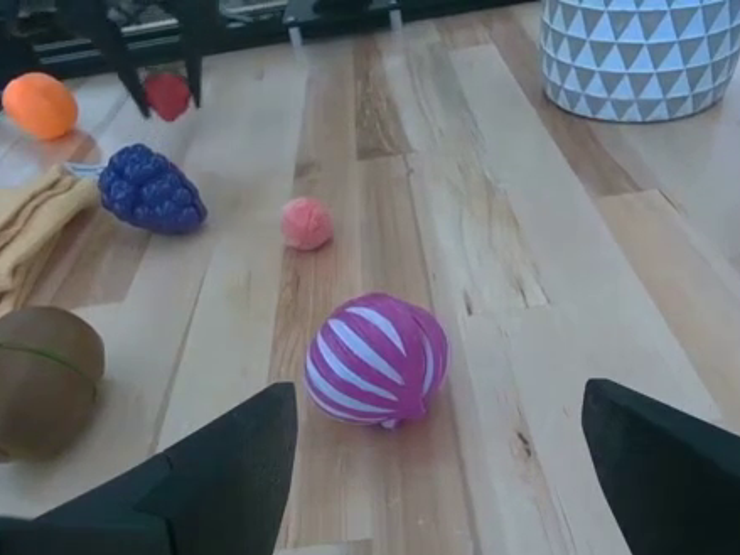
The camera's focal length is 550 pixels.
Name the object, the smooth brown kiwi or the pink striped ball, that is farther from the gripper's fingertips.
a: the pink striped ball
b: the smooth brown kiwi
b

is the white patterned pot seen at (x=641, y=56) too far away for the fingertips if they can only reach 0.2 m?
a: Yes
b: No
a

